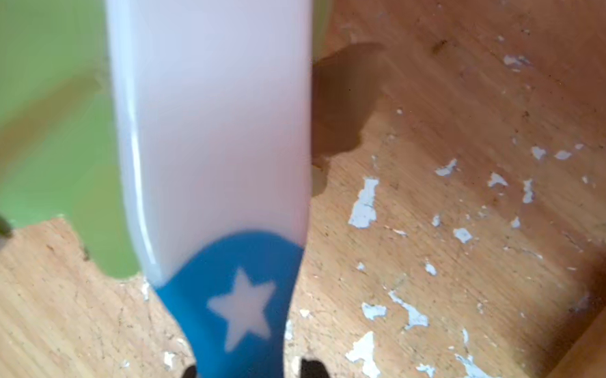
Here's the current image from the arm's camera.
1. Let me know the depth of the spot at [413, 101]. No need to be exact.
0.18 meters
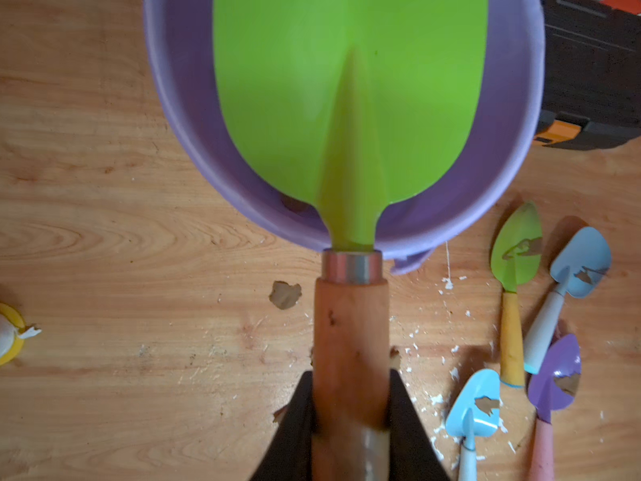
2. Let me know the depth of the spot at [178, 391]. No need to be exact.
0.30 meters
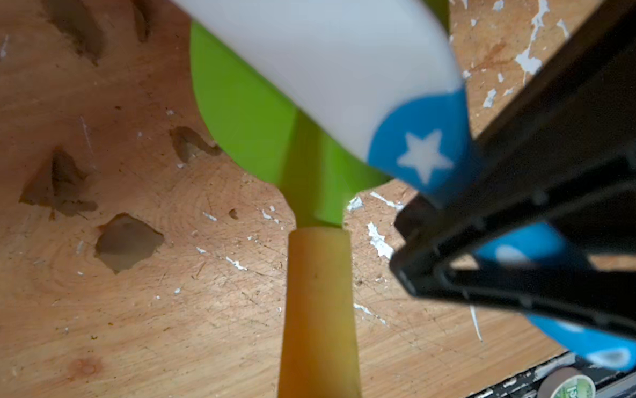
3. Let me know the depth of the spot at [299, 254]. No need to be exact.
0.09 meters
